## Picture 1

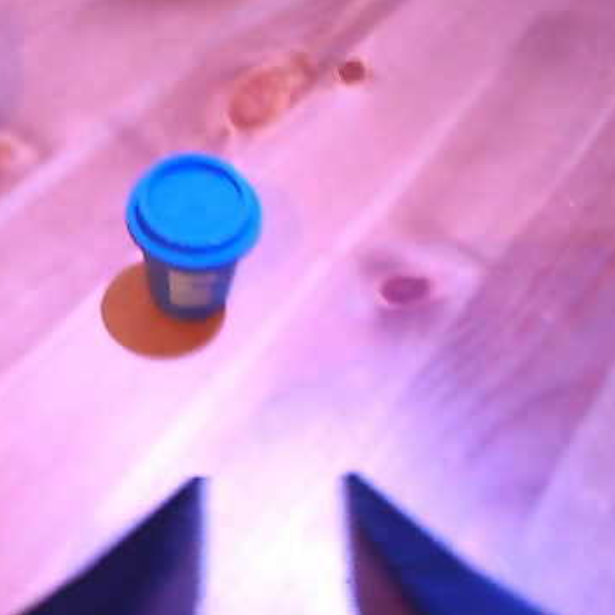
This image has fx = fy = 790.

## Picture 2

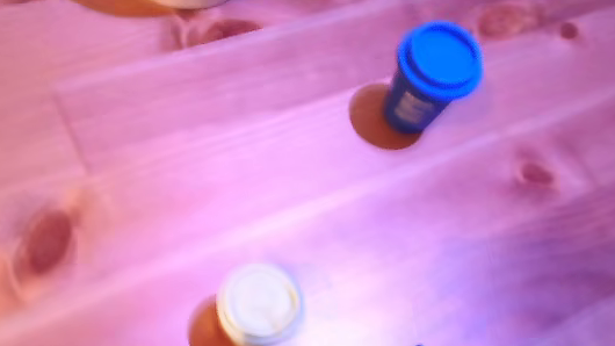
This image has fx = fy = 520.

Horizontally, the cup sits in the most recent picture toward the right.
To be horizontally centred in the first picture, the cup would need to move right.
